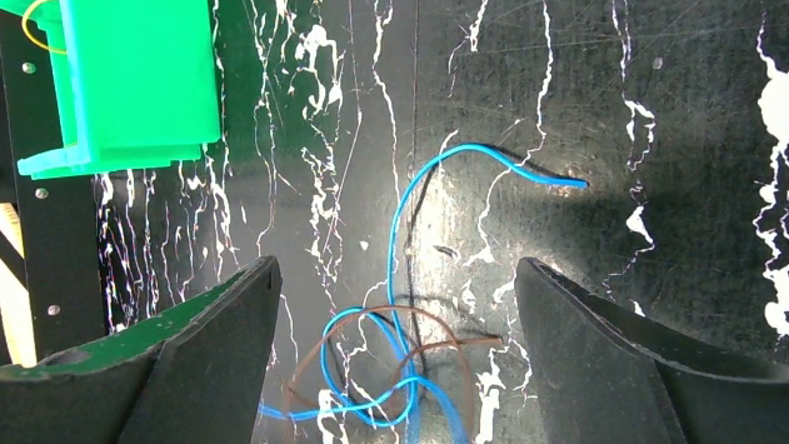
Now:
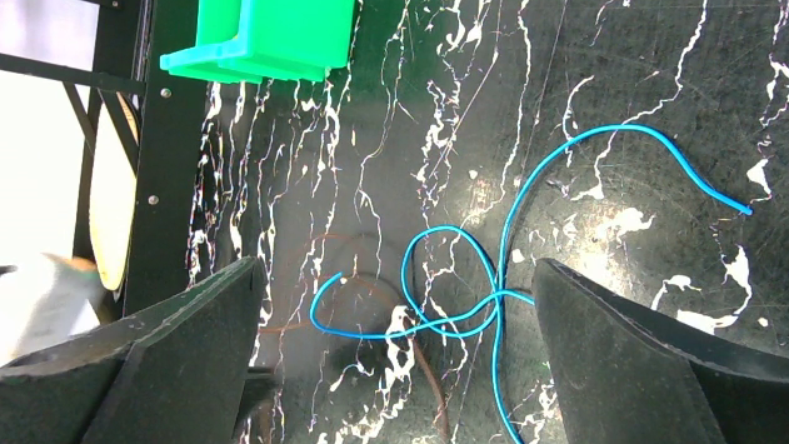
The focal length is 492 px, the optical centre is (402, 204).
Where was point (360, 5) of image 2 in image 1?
[221, 72]
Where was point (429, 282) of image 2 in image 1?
[346, 362]
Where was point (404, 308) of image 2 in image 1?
[329, 392]
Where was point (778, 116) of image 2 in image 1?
[643, 159]
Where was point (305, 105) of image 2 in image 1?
[192, 183]
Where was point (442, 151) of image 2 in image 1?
[329, 223]
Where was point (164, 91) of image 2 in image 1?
[39, 192]
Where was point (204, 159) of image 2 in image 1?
[108, 248]
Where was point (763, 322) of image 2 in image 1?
hidden
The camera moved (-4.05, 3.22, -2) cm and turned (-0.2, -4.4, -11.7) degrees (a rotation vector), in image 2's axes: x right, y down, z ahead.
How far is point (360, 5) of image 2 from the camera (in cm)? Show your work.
In image 1: (221, 72)
Lens distortion: small
With the camera's turn undone = (221, 72) rotated by (0.2, 4.4, 11.7) degrees = (292, 44)
Parallax in x = 292 - 360 = -68 px
Pixels from centre = 292 - 402 = -110 px
Depth = (focal length * move right - pixels from centre * move ahead) / parallax = (492 * (-4.05) - (-110) * (-2)) / (-68) = (-1992.6 - 220) / (-68) = -2212.6 / (-68) = 32.5 cm
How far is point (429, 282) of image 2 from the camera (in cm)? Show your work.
In image 1: (346, 362)
Lens distortion: small
With the camera's turn undone = (346, 362) rotated by (0.2, 4.4, 11.7) degrees = (353, 348)
Parallax in x = 353 - 429 = -76 px
Pixels from centre = 353 - 402 = -49 px
Depth = (focal length * move right - pixels from centre * move ahead) / parallax = (492 * (-4.05) - (-49) * (-2)) / (-76) = (-1992.6 - 98) / (-76) = -2090.6 / (-76) = 27.5 cm
